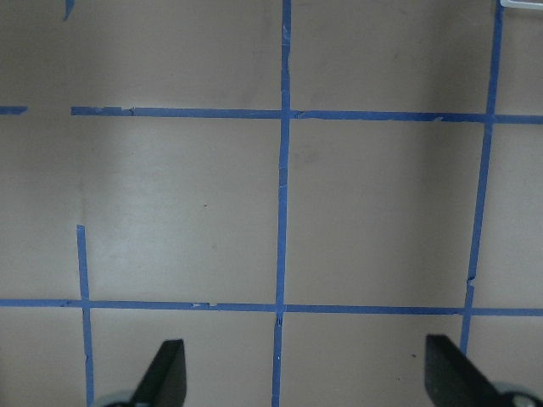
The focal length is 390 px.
* **point (64, 373) camera distance (cm):** 50.8
* **point (500, 82) camera depth (cm):** 44.7
* **measured depth of point (322, 328) (cm):** 49.7
* **point (280, 327) depth (from camera) (cm):** 49.7
